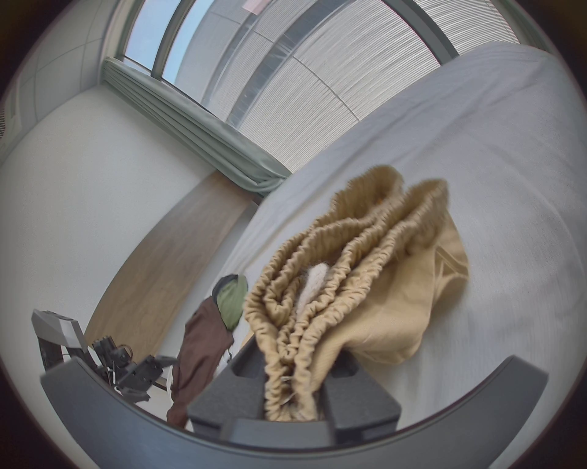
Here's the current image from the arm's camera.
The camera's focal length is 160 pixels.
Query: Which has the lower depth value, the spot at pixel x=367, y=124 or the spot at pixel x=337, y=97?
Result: spot at pixel x=367, y=124
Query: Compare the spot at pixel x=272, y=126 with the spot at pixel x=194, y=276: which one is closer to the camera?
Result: spot at pixel x=194, y=276
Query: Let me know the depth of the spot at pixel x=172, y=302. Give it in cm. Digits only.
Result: 66.1
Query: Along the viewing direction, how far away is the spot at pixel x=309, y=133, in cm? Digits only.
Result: 101.4
